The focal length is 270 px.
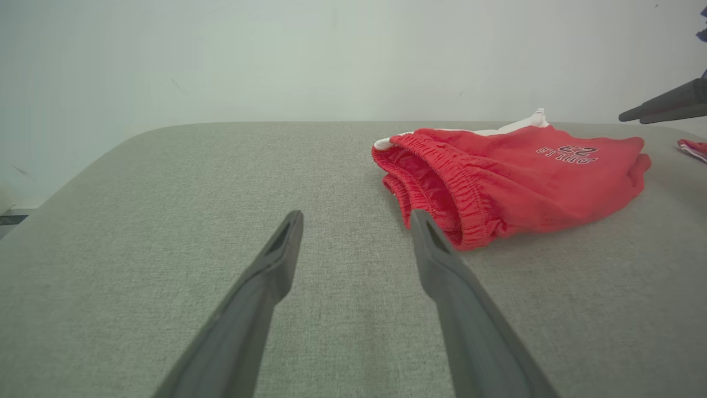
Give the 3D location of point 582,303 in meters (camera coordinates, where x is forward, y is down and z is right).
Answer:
(0.182, 0.066, 0.162)

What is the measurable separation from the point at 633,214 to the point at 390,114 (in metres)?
0.456

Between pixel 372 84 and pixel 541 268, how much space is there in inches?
19.06

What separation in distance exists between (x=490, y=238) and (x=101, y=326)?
0.278 metres

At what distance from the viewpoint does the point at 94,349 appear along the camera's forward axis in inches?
6.09

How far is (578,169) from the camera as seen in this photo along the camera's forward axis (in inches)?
10.49

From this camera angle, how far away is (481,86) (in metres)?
0.573

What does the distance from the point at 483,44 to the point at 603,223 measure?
0.450 m

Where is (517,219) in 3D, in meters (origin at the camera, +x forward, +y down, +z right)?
(0.186, 0.006, 0.115)

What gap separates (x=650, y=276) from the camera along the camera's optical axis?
0.198 m

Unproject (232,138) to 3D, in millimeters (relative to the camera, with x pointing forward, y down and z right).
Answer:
(361, -98, -168)

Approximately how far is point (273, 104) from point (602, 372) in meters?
0.621

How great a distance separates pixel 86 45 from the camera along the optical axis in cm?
46.9

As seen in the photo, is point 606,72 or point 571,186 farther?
point 606,72

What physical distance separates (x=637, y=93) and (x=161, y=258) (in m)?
0.969

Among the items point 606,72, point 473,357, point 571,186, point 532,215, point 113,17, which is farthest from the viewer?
point 606,72

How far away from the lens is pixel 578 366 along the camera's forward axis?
15.5 centimetres

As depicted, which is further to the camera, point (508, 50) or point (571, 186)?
point (508, 50)

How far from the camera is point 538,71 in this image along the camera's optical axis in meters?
0.560

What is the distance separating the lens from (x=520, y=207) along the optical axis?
186mm

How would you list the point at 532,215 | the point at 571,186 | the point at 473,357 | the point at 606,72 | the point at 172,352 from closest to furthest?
the point at 473,357 → the point at 172,352 → the point at 532,215 → the point at 571,186 → the point at 606,72

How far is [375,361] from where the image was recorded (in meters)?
0.155

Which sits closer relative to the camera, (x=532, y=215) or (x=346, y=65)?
(x=532, y=215)
